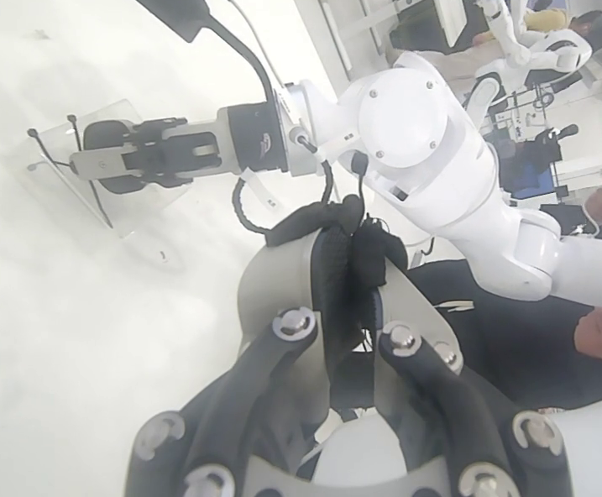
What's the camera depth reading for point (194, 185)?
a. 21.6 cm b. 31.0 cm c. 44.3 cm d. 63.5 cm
c.
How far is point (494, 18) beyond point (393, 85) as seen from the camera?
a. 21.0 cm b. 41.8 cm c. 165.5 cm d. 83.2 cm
c.
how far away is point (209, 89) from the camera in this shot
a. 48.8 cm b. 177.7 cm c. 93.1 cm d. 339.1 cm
a.
